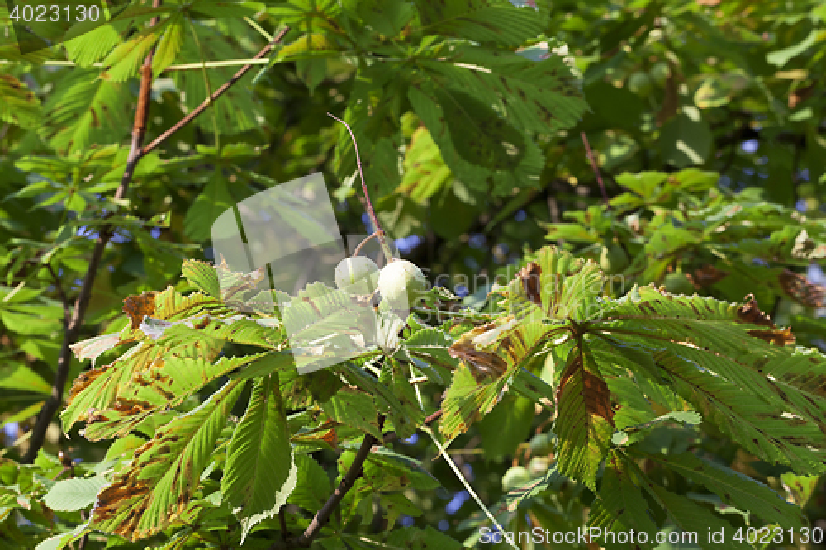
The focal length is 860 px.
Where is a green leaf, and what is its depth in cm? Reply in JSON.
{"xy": [260, 458], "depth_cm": 69.9}
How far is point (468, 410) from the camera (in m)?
0.654
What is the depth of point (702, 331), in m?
0.644
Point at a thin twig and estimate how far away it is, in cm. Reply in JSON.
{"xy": [367, 194], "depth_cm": 74.0}
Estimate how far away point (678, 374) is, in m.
0.721
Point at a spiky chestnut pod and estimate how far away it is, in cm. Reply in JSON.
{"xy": [402, 283], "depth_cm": 67.9}
